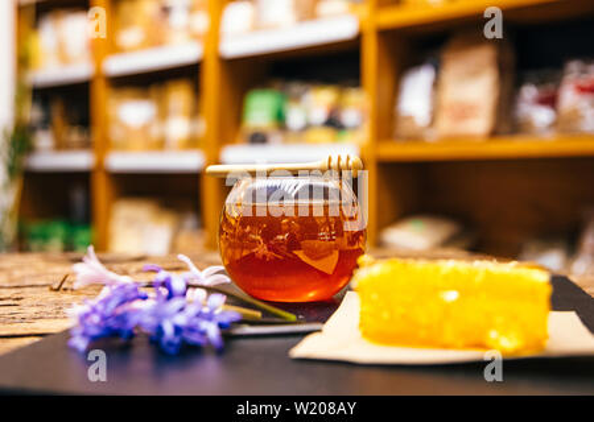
Prompt: Let me check the distance from the wooden honey dipper at (291, 168) to the honeycomb piece at (453, 305). Give it in cm.
Response: 14.8 cm

Prompt: Let me check the distance from the glass honey jar at (291, 236) to the sprig on table at (152, 307). Give it in cm.
Response: 11.8 cm

Prompt: I'm wondering whether the glass honey jar is less wide than 7 cm. Yes or no?
Response: no

Prompt: how long the honeycomb piece in real life
Give it in cm.
Response: 10.1 cm

Prompt: What's the distance to the glass honey jar from the camera position in cm?
Response: 59.4 cm

